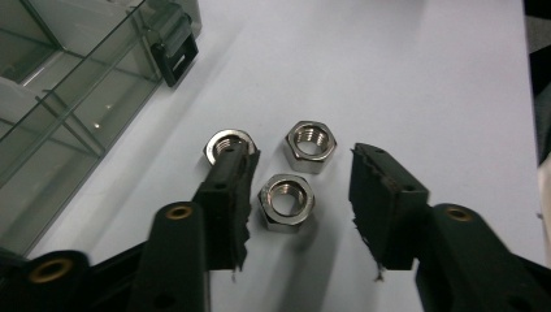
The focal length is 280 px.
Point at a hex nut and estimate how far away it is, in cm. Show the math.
Position in the image: (308, 131)
Endpoints: (290, 166), (328, 128)
Size in the image = √((328 − 290)² + (166 − 128)²) = 54 px
Physical size ≈ 2.4 cm
Depth = focal length × physical size / size in the image = 280 × 2.4 / 54 = 12.4 cm
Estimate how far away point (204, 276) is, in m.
0.05
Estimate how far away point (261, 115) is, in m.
0.14
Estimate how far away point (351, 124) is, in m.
0.14
